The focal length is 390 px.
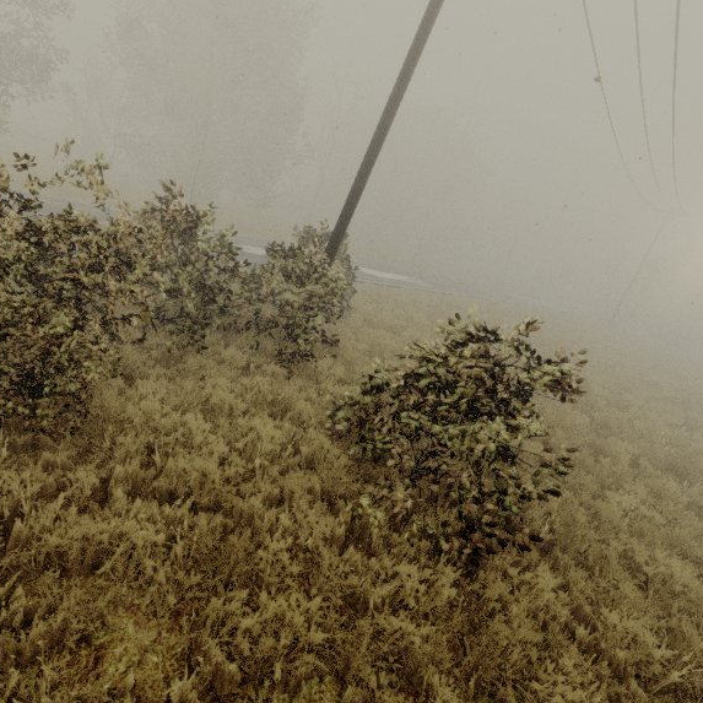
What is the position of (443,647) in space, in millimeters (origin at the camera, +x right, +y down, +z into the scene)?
(847, 2704, 3686)

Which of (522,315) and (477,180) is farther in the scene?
(477,180)

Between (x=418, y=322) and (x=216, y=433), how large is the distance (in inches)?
381

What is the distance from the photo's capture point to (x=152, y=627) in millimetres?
3393

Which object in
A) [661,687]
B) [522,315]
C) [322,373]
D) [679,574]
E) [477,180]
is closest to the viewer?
[661,687]

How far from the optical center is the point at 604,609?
4387 mm

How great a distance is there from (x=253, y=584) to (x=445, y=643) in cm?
200

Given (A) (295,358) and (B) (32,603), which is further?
(A) (295,358)

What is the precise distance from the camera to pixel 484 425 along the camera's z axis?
423 cm

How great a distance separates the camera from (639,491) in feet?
25.1

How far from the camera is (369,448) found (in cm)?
556

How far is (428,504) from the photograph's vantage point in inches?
215

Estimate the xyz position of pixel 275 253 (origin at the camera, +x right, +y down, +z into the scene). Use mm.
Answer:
(-1571, -2054, 8081)

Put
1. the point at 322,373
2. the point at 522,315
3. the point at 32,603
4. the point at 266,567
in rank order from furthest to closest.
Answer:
the point at 522,315, the point at 322,373, the point at 266,567, the point at 32,603

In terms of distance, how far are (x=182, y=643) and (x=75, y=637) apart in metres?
0.82

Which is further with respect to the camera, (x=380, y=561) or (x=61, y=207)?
(x=61, y=207)

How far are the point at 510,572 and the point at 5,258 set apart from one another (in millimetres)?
5952

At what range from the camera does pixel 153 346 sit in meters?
7.19

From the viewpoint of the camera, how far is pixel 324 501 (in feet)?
17.5

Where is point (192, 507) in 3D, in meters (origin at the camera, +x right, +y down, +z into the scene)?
(-1.84, 1.79, 4.62)

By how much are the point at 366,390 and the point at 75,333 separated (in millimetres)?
3517
